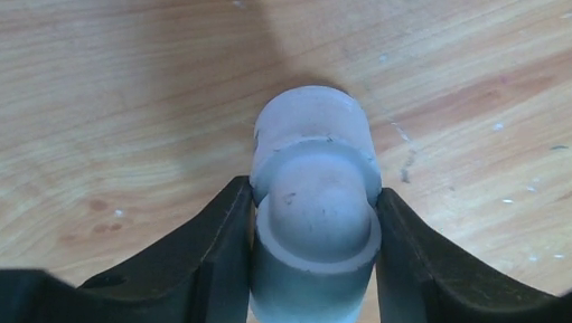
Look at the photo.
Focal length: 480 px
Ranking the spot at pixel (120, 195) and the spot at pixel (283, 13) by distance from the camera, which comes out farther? spot at pixel (120, 195)
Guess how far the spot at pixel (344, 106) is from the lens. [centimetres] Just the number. 14.7
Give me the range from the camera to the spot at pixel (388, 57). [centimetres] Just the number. 15.1
